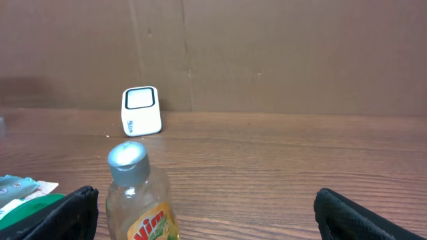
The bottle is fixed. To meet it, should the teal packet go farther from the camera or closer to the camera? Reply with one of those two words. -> closer
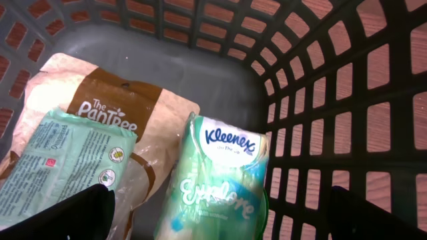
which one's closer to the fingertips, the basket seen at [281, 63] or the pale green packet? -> pale green packet
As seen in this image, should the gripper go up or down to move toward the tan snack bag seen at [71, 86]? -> up
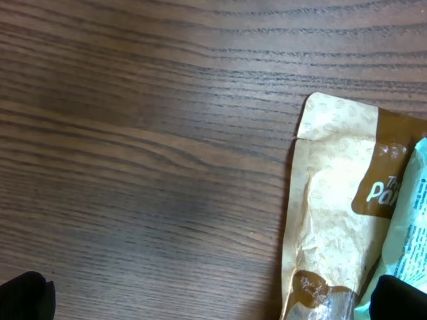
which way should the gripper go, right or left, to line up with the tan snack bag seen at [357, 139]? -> right
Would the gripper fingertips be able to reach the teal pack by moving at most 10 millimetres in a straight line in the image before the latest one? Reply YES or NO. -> NO
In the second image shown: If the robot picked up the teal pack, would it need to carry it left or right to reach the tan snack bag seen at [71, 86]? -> left
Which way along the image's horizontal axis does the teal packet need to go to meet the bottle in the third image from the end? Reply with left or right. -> right
